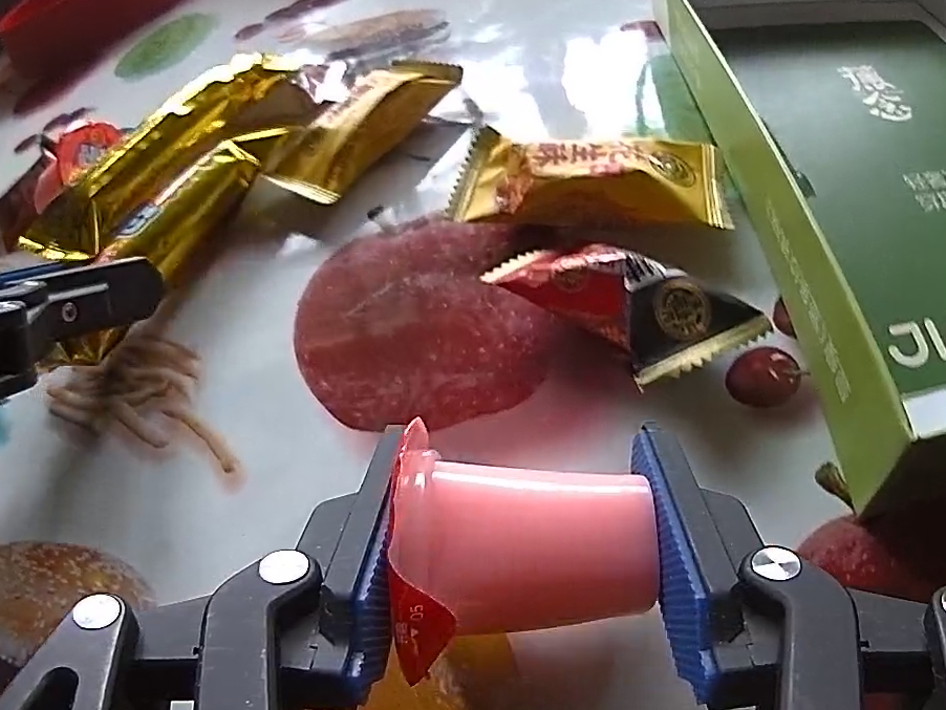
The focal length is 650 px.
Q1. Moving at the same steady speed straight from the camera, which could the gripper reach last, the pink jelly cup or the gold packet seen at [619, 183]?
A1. the gold packet

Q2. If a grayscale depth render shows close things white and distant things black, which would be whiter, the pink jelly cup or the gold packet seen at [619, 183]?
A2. the pink jelly cup

